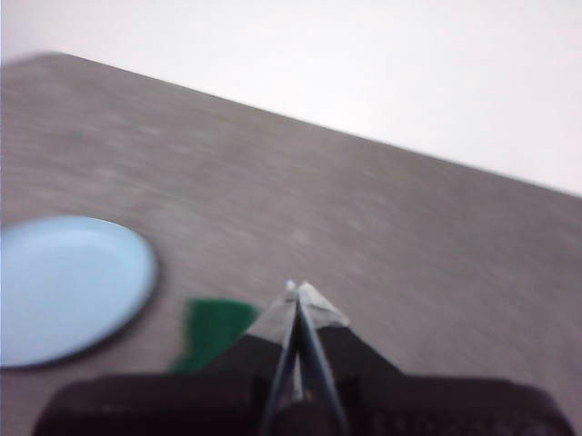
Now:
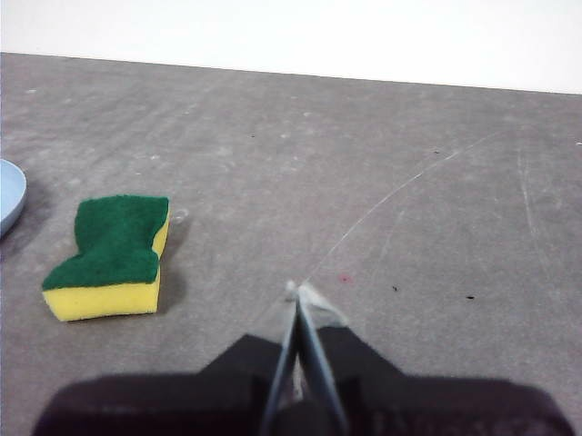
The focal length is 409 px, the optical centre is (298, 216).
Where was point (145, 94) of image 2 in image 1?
[244, 151]
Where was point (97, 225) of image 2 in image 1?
[207, 334]
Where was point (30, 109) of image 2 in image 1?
[150, 156]
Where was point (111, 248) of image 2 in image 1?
hidden
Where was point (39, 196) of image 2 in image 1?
[158, 268]
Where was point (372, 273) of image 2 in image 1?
hidden
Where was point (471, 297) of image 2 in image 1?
out of view
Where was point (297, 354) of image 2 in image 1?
on the gripper
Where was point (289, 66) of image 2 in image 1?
[375, 135]
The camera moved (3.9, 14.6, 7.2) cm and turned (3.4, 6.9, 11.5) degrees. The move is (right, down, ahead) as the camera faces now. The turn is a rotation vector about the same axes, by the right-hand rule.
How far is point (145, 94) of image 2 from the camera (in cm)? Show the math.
Same point in image 1: (244, 151)
Lens distortion: small
Without the rotation = (244, 151) rotated by (-3.4, -6.9, -11.5) degrees = (184, 191)
Shift in y = 191 - 94 = 97 px
Pixels from centre = 191 - 216 = -25 px
Depth = (focal length * move down - pixels from centre * move ahead) / shift = (409 * 14.6 - (-25) * 7.2) / 97 = (5971.4 - (-180)) / 97 = 6151.4 / 97 = 63.4 cm
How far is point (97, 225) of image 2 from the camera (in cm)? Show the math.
Same point in image 1: (207, 334)
Lens distortion: small
Without the rotation = (207, 334) rotated by (-3.4, -6.9, -11.5) degrees = (181, 387)
Shift in y = 387 - 225 = 162 px
Pixels from centre = 387 - 216 = 171 px
Depth = (focal length * move down - pixels from centre * move ahead) / shift = (409 * 14.6 - 171 * 7.2) / 162 = (5971.4 - 1231.2) / 162 = 4740.2 / 162 = 29.3 cm
